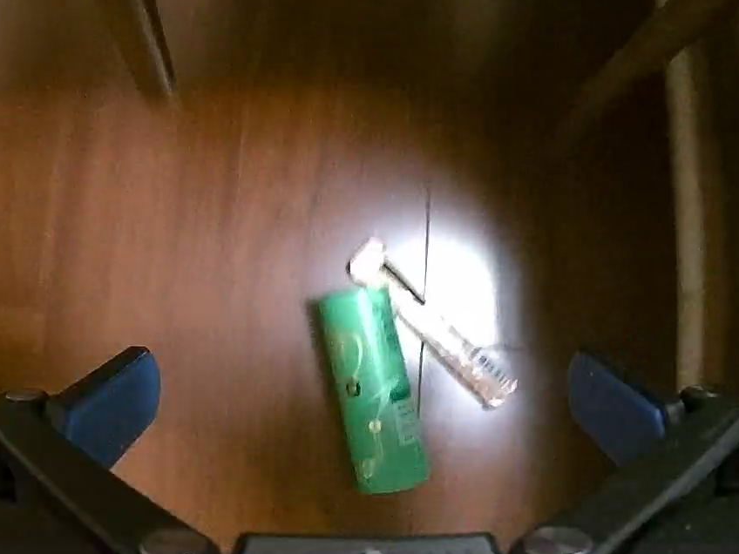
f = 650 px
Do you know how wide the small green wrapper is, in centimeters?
4.6cm
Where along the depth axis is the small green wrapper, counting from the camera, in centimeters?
40.9cm
